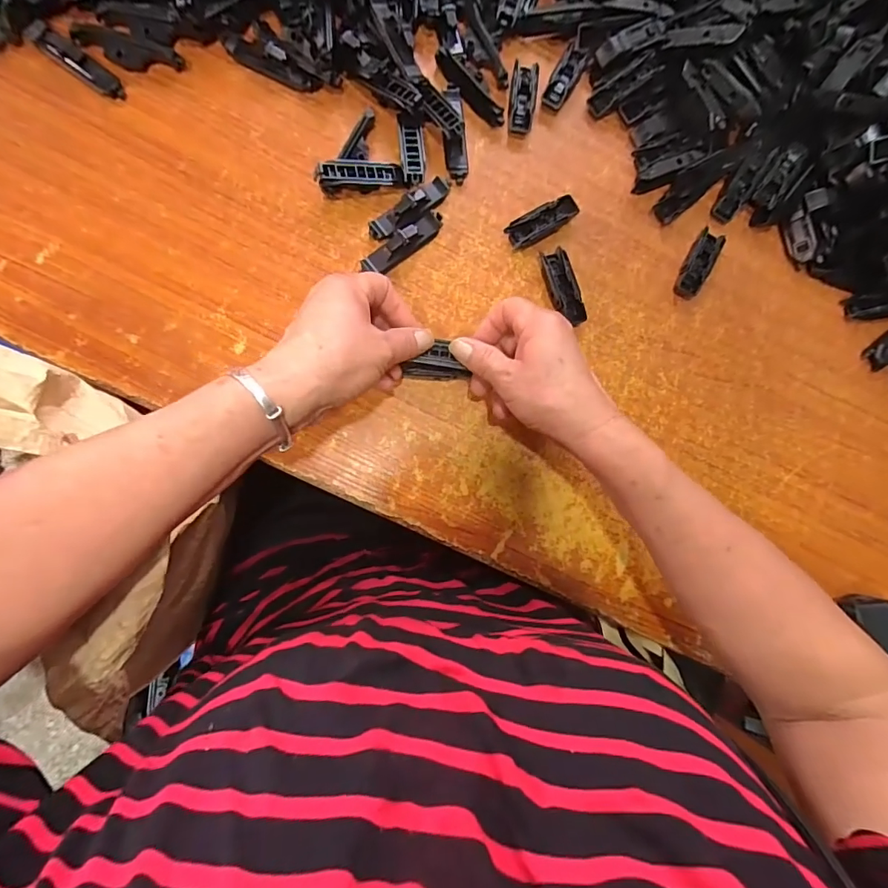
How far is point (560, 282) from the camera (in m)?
0.387
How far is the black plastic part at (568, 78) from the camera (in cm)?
40.9
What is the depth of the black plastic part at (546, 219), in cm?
39.8
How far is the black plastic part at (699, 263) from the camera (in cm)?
41.1
